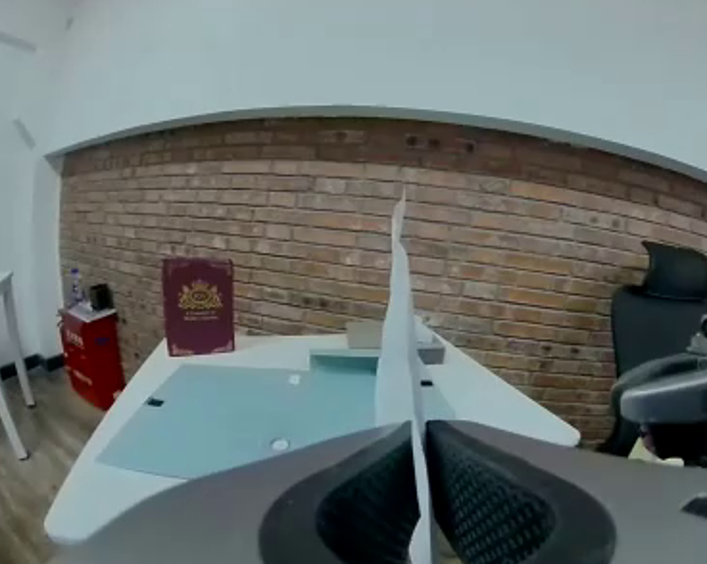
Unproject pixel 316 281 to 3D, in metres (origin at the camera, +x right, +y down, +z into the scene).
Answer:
(-0.134, -0.003, 1.048)

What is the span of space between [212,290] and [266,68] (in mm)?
742

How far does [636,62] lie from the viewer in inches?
19.34

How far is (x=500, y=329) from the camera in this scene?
87.3 cm

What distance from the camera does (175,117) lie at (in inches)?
38.57

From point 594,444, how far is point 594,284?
0.677 meters

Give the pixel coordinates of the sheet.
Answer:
(400, 311)

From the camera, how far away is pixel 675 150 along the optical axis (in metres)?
0.498

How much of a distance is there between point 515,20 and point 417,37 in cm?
30.9

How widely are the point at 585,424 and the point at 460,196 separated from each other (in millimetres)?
995

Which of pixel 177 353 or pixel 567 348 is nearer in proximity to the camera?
pixel 177 353

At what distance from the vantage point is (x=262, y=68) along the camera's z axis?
0.850m

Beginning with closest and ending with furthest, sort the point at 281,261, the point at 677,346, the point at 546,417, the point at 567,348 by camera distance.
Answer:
the point at 546,417 < the point at 677,346 < the point at 567,348 < the point at 281,261

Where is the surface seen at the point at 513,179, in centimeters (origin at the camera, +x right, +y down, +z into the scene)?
(49.7, -33.4, 79.6)

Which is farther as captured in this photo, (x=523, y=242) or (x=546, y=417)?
(x=523, y=242)

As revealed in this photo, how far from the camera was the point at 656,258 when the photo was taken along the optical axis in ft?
1.696

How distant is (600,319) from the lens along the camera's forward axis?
757mm

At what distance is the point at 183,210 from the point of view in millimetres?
1193
